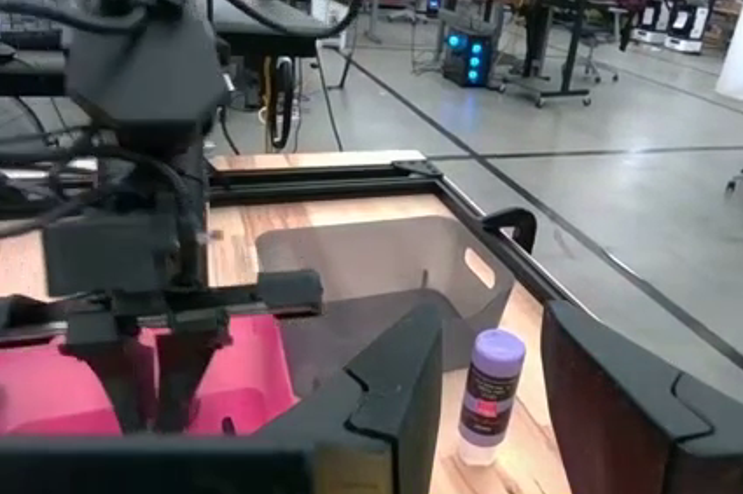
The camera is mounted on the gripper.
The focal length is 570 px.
What's the depth of the purple bottle in this frame? Roughly is fine. -> approx. 14 inches
Is the width of the purple bottle above 2 inches? True or false? -> false
